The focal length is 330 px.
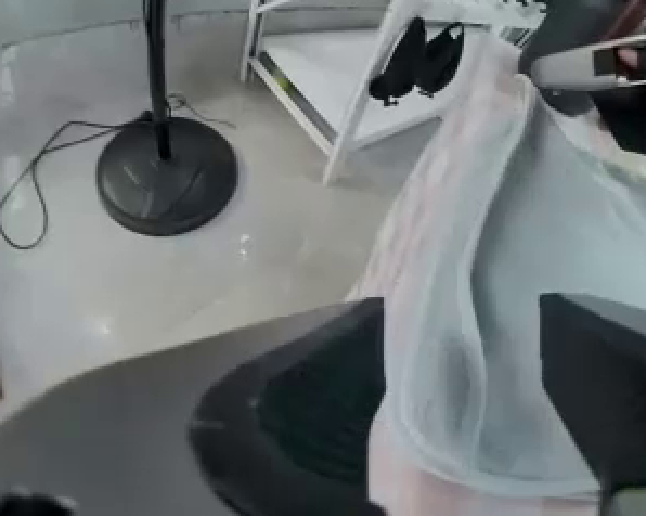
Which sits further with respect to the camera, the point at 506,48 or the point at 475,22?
the point at 475,22

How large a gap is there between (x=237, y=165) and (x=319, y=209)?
30.5 cm

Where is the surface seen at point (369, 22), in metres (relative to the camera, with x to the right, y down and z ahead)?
(0.147, -1.131, 1.349)

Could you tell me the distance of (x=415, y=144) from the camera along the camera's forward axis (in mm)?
1271

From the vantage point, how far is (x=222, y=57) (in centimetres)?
120.6

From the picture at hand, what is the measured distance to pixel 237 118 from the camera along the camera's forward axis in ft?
3.885

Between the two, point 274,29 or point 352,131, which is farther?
point 274,29

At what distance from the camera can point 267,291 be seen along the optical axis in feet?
3.161

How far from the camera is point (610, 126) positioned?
0.173 m

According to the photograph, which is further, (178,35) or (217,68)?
(217,68)

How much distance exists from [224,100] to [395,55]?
2.514 ft

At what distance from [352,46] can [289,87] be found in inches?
15.68

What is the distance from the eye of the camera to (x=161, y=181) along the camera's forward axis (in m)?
0.961

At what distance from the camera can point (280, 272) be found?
38.91 inches

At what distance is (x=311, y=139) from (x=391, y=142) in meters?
0.322

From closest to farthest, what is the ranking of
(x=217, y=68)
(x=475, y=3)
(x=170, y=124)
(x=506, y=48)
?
(x=506, y=48) → (x=475, y=3) → (x=170, y=124) → (x=217, y=68)

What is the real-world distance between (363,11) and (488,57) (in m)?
1.250

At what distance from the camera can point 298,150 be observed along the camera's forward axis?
3.822 feet

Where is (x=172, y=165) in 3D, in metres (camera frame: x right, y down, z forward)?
(-0.448, -0.237, 0.982)

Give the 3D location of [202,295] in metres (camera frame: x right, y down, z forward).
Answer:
(-0.309, 0.104, 0.933)

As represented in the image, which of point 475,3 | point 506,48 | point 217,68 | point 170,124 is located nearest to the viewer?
point 506,48

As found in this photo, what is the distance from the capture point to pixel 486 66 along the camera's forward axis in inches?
13.38

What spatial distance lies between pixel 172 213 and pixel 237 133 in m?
0.385
